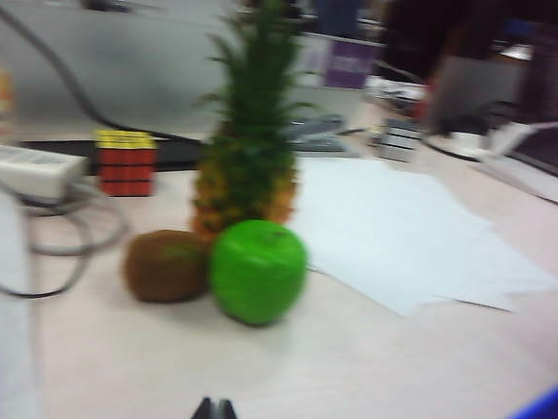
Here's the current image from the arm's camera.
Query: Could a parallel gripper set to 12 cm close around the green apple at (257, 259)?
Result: yes
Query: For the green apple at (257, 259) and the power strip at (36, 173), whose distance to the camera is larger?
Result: the power strip
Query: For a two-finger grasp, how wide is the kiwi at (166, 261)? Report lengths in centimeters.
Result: about 6.4 cm
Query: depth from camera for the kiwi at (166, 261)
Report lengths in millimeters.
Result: about 329 mm
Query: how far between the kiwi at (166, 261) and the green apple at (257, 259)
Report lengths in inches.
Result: about 2.8 in
